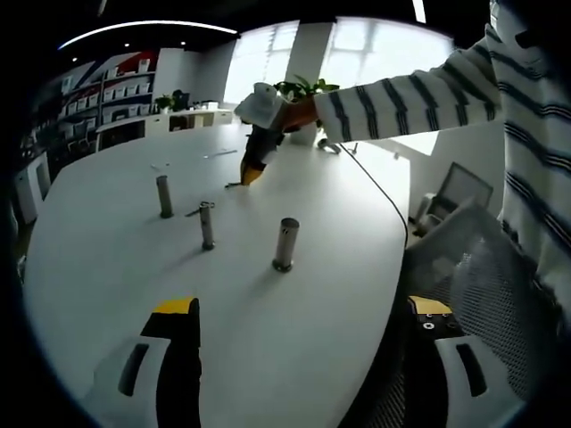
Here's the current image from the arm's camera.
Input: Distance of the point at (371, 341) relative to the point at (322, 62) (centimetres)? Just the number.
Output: 305.9
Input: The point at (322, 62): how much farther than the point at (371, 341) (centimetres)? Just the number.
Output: 189.1
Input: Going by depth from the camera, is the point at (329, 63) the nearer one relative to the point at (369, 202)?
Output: no
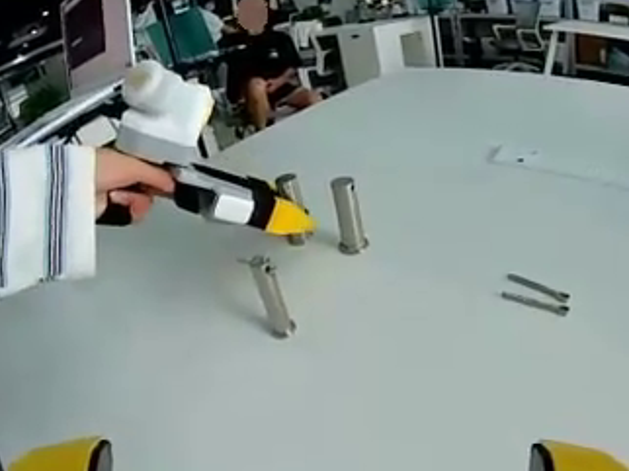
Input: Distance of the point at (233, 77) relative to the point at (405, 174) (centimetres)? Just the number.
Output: 214.2
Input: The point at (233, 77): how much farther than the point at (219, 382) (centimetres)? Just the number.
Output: 207.5
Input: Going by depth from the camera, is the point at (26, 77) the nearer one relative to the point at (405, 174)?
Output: no
